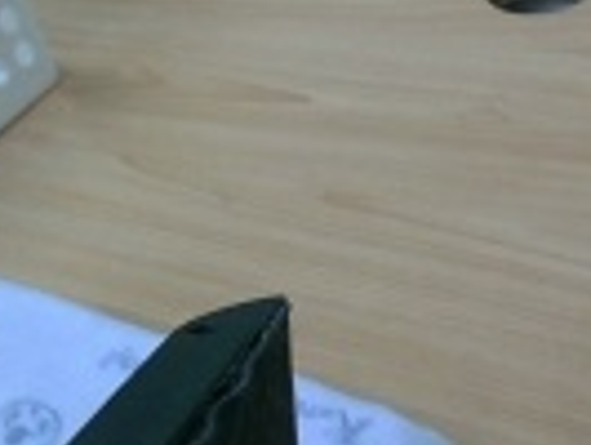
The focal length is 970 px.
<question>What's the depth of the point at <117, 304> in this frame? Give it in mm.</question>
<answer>331</answer>
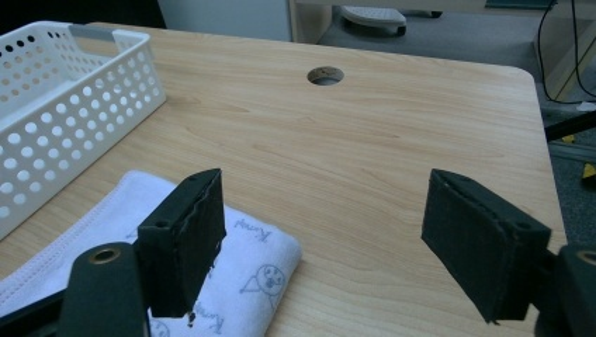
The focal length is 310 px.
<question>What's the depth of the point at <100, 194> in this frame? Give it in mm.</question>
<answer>295</answer>
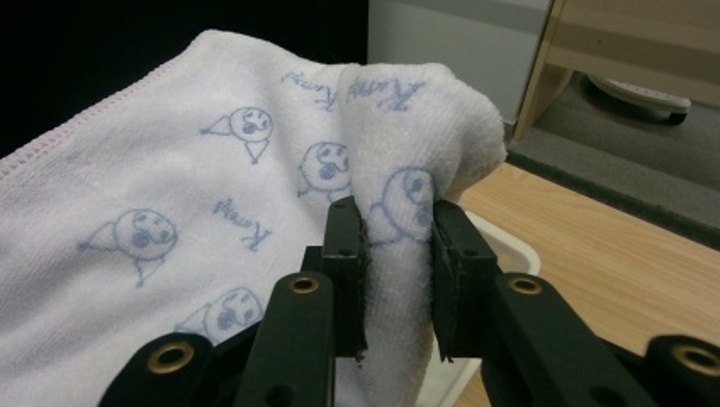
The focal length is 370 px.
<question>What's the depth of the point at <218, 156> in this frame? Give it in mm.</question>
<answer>133</answer>
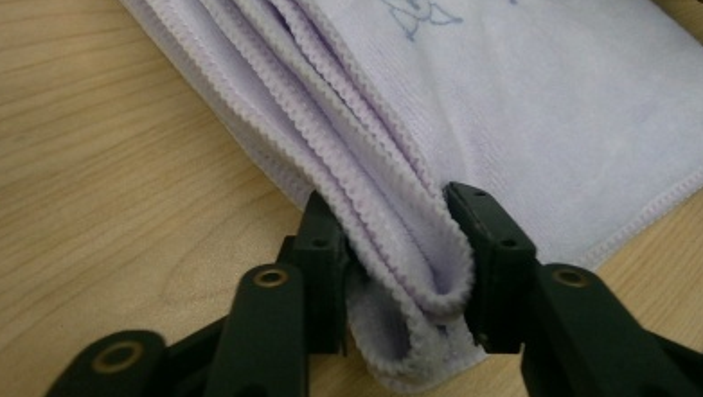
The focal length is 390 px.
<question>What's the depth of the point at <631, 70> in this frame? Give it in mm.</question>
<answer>146</answer>
